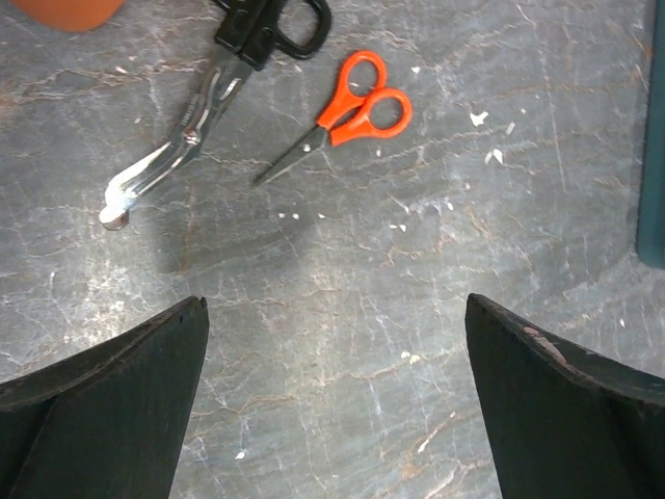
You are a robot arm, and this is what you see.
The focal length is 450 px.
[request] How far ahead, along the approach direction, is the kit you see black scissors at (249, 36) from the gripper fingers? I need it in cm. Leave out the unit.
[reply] 12.7
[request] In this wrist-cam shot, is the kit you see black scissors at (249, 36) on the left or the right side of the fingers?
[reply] left
